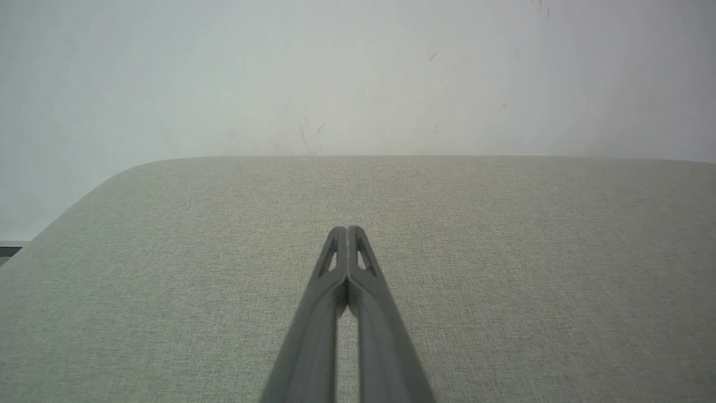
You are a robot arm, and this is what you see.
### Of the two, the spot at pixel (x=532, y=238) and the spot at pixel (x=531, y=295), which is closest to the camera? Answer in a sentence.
Of the spot at pixel (x=531, y=295) and the spot at pixel (x=532, y=238), the one nearer the lens is the spot at pixel (x=531, y=295).

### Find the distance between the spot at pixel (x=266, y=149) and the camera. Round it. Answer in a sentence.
Along the camera's viewing axis, the spot at pixel (x=266, y=149) is 61 centimeters out.

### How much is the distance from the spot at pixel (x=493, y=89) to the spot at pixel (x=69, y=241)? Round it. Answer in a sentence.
A string stretched from the spot at pixel (x=493, y=89) to the spot at pixel (x=69, y=241) would measure 67 centimeters.

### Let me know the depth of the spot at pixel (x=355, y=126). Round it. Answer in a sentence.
Relative to the camera, the spot at pixel (x=355, y=126) sits at a depth of 57 centimeters.

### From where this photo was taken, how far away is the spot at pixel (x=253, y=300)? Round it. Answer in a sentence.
From the lens, the spot at pixel (x=253, y=300) is about 21 centimeters away.

